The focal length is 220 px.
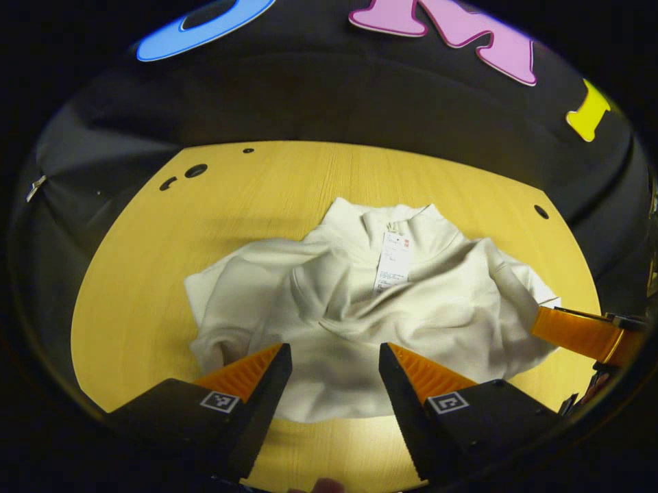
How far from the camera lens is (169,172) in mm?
391

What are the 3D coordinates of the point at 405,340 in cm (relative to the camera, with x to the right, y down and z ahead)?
(7.6, 10.6, 19.1)

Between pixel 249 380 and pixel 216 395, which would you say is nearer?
pixel 216 395

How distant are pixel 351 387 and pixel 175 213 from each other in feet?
1.27

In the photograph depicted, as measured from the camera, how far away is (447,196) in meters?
0.34

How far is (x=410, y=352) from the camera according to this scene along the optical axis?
0.391 feet

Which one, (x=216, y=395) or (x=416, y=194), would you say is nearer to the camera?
(x=216, y=395)

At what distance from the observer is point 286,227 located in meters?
0.29

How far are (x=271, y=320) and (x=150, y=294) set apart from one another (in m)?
0.18

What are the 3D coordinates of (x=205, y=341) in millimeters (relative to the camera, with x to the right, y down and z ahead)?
(-124, 107, 176)

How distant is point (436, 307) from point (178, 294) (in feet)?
1.01

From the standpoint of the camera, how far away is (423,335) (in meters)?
0.19

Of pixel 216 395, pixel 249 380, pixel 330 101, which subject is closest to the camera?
pixel 216 395

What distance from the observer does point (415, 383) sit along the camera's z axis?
0.271 feet

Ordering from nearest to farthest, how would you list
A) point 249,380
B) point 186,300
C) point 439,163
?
point 249,380 < point 186,300 < point 439,163

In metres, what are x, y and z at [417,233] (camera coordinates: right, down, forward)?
(0.121, -0.020, 0.284)

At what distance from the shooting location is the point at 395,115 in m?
0.33

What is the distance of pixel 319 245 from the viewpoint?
266 millimetres

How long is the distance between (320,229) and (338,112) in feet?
0.88

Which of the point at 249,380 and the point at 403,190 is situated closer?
the point at 249,380

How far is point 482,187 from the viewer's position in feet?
1.21

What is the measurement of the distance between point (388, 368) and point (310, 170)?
36.2cm

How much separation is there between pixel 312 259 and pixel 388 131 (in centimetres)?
33.7
